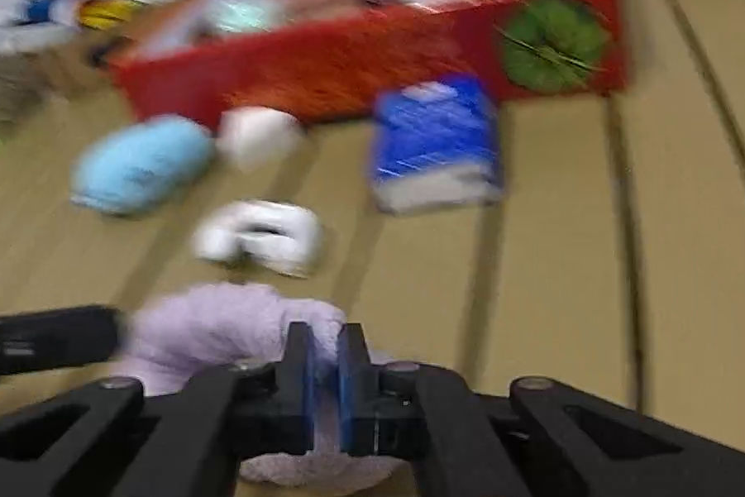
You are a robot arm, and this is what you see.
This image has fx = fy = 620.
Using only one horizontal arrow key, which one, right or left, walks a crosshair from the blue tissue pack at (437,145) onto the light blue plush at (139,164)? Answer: left
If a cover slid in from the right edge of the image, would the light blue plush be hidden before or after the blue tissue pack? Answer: after
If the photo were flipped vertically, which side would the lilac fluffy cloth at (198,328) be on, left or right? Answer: left
